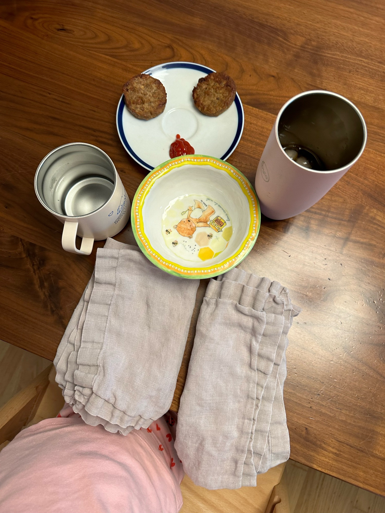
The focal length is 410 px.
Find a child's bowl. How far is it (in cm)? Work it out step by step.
Location: (195, 216)
Edge pixels: (132, 212), (260, 220)
Apparent size = √((260 − 132)² + (220 − 212)²) = 128 px
Real size ≈ 16.0 cm
Distance from the camera = focal length × real size ÷ apparent size = 410 × 16.0 ÷ 128 = 51.2 cm
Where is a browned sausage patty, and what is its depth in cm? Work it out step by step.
Location: (144, 96)
Edge pixels: (133, 76), (156, 116)
Apparent size = √((156 − 133)² + (116 − 76)²) = 46 px
Real size ≈ 6.0 cm
Distance from the camera = focal length × real size ÷ apparent size = 410 × 6.0 ÷ 46 = 53.5 cm
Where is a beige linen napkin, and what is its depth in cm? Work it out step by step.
Location: (235, 382)
Edge pixels: (221, 487), (249, 273)
Apparent size = √((249 − 221)² + (487 − 273)²) = 216 px
Real size ≈ 25.4 cm
Distance from the camera = focal length × real size ÷ apparent size = 410 × 25.4 ÷ 216 = 48.2 cm
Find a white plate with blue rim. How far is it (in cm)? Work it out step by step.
Location: (179, 119)
Edge pixels: (117, 127), (242, 112)
Apparent size = √((242 − 117)² + (127 − 112)²) = 126 px
Real size ≈ 16.6 cm
Distance from the camera = focal length × real size ÷ apparent size = 410 × 16.6 ÷ 126 = 54.0 cm
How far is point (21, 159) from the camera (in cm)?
55.4
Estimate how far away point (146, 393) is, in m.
0.47
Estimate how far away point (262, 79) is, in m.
0.57
